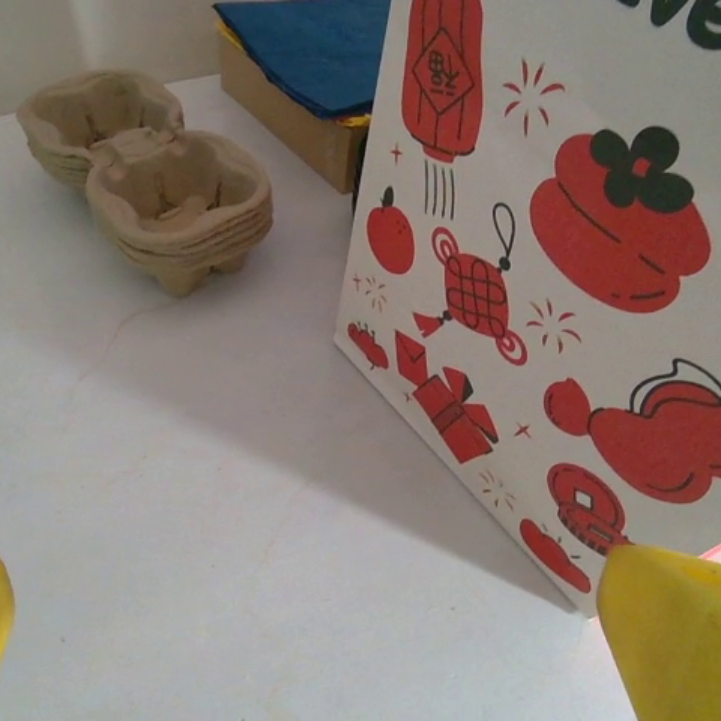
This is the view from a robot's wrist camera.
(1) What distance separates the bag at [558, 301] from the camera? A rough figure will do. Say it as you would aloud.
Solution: Twenty-one centimetres.
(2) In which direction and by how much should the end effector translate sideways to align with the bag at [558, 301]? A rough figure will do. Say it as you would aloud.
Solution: Right nine centimetres.
